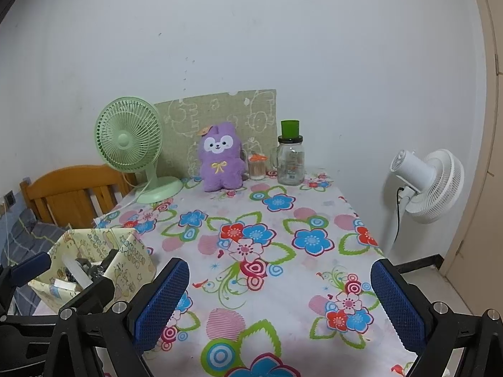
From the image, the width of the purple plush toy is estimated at 13.2cm.
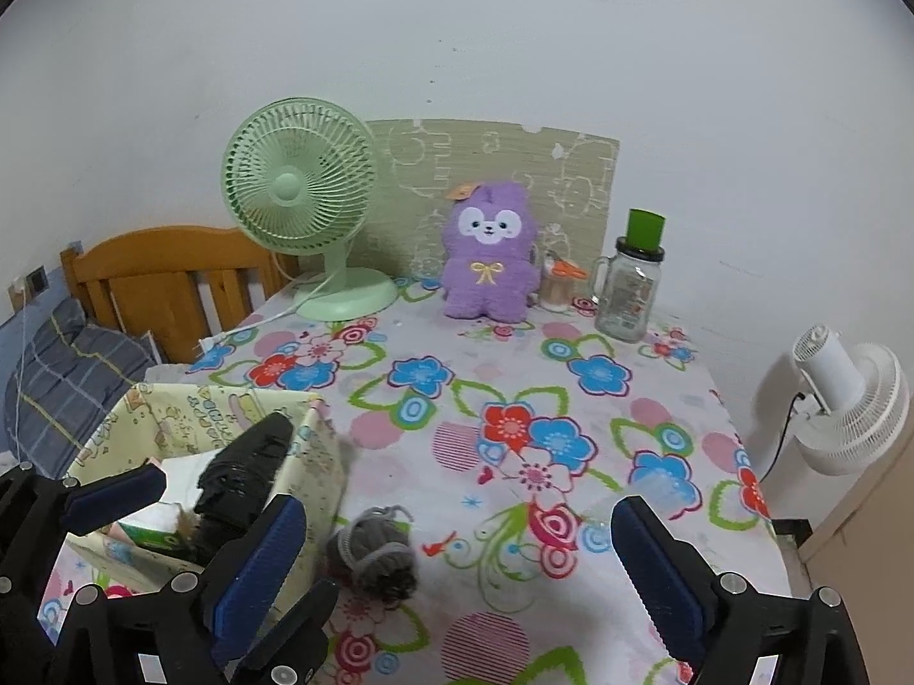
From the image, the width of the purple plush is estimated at 12.8cm.
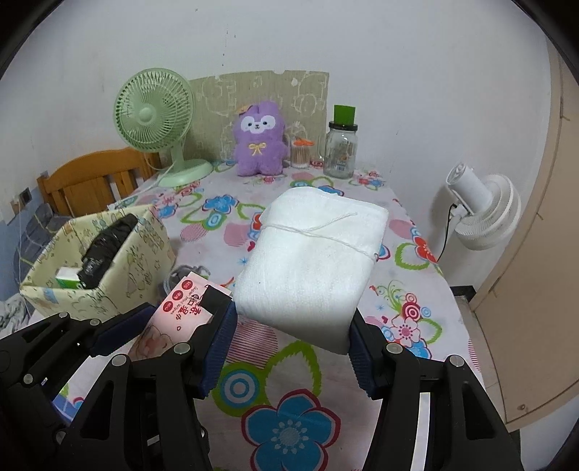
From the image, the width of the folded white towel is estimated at 6.3cm.
